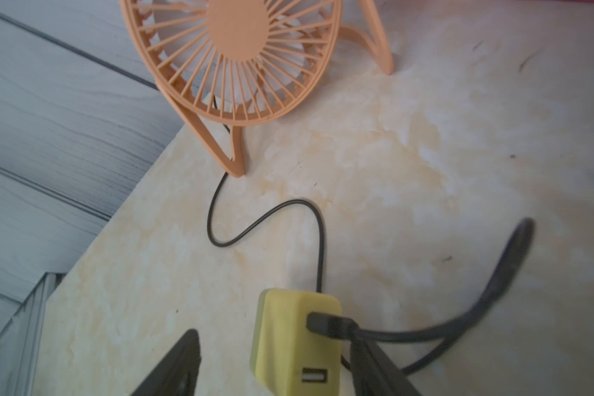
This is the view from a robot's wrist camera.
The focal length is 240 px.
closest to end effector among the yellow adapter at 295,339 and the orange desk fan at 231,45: The yellow adapter
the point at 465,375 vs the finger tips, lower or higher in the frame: Lower
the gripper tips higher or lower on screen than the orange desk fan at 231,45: Lower
